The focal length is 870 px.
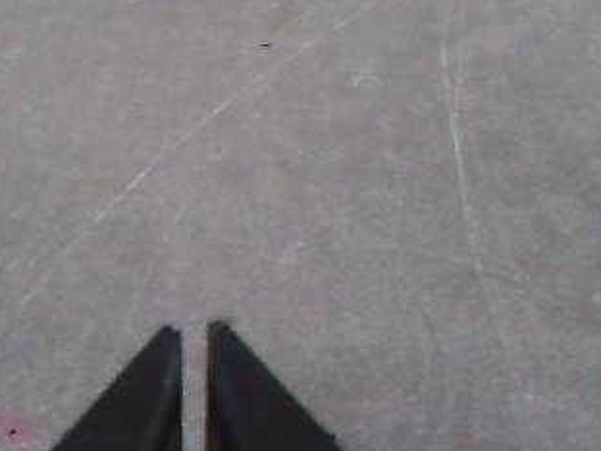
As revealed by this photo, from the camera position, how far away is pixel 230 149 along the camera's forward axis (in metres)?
0.367

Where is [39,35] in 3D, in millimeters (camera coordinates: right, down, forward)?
(-132, -96, 425)

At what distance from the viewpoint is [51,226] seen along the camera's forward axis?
314 mm

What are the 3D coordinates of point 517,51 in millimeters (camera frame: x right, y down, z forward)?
(114, -93, 471)

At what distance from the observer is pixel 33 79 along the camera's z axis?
391 millimetres

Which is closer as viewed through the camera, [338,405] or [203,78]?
[338,405]

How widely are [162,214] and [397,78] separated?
0.161m

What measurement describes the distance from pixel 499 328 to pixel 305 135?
0.123 metres

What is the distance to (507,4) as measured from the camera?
1.694 feet

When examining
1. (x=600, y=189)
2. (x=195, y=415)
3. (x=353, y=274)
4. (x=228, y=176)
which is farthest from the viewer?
(x=600, y=189)

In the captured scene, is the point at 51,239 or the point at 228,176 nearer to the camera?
the point at 51,239

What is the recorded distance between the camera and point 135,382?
0.103 m

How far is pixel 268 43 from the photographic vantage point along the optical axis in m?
0.445

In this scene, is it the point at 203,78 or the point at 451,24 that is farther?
the point at 451,24

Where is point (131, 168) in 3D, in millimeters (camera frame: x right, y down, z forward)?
(-68, -23, 347)

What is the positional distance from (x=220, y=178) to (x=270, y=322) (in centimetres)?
8.0

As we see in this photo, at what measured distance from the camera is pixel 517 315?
0.311 m

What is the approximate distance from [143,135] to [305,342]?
12.9 cm

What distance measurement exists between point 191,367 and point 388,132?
0.541ft

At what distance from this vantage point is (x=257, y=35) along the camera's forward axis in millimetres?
452

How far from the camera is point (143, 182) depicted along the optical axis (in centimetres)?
34.1

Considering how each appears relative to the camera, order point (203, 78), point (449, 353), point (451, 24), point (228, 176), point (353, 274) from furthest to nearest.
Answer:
point (451, 24) → point (203, 78) → point (228, 176) → point (353, 274) → point (449, 353)

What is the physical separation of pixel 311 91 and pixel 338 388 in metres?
0.178
